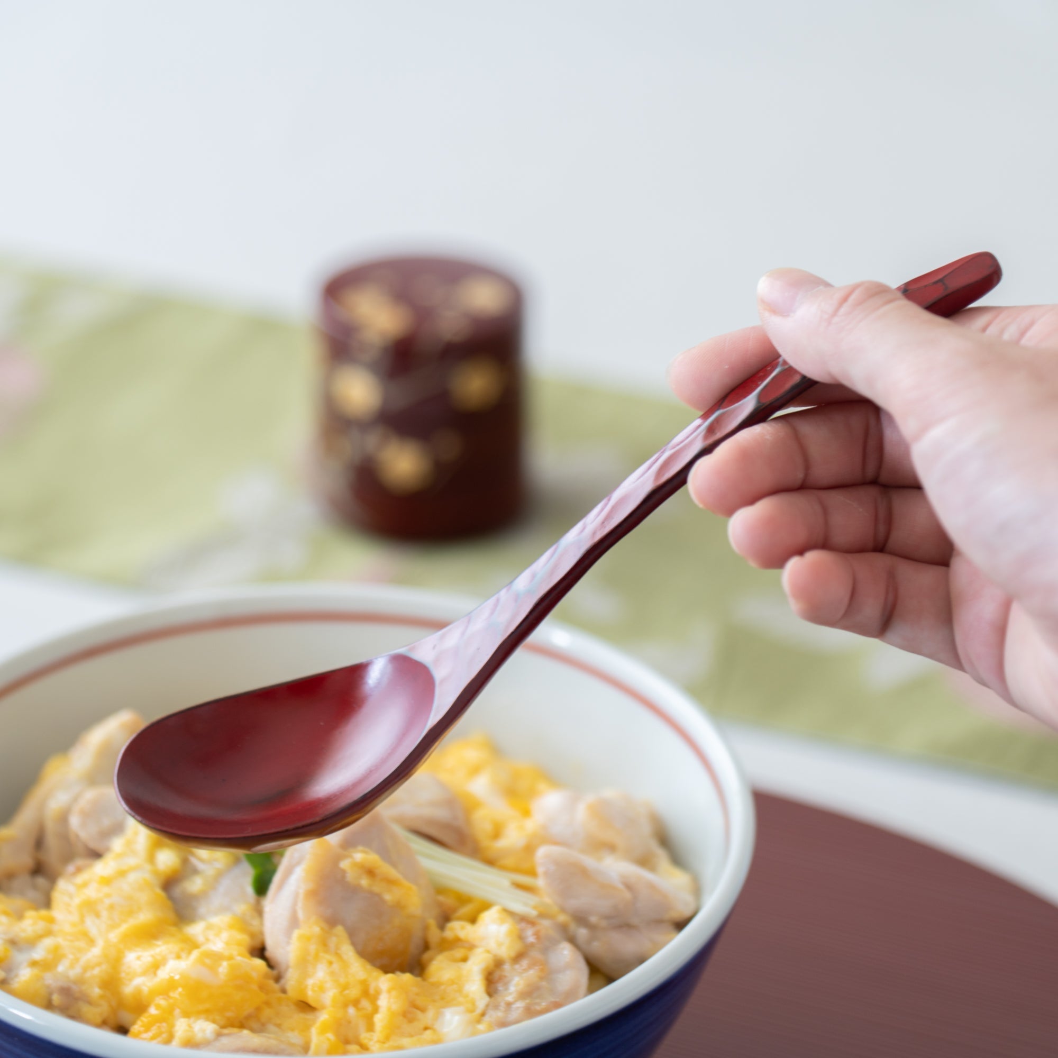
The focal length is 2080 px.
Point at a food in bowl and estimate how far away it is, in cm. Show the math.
Location: (333, 912)
Opposite edges: (0, 922), (693, 896)
Size in pixels = √((693 − 0)² + (922 − 896)²) = 693 px
Physical size ≈ 12.1 cm
Distance = focal length × physical size ÷ size in pixels = 2080 × 12.1 ÷ 693 = 36.3 cm
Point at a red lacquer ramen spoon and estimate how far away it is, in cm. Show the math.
Location: (426, 679)
Opposite edges: (160, 831), (991, 260)
Size in pixels = √((991 − 160)² + (831 − 260)²) = 1008 px
Physical size ≈ 17.6 cm
Distance = focal length × physical size ÷ size in pixels = 2080 × 17.6 ÷ 1008 = 36.3 cm
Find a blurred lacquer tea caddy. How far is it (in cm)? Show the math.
Location: (422, 397)
Opposite edges: (418, 257), (426, 536)
Size in pixels = √((426 − 418)² + (536 − 257)²) = 279 px
Physical size ≈ 9.0 cm
Distance = focal length × physical size ÷ size in pixels = 2080 × 9.0 ÷ 279 = 67.1 cm
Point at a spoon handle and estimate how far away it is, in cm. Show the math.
Location: (640, 498)
Opposite edges: (432, 672), (987, 253)
Size in pixels = √((987 − 432)² + (672 − 253)²) = 695 px
Physical size ≈ 11.7 cm
Distance = focal length × physical size ÷ size in pixels = 2080 × 11.7 ÷ 695 = 35.0 cm
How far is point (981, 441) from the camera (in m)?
0.33
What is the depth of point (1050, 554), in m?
0.33
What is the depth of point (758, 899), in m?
0.41
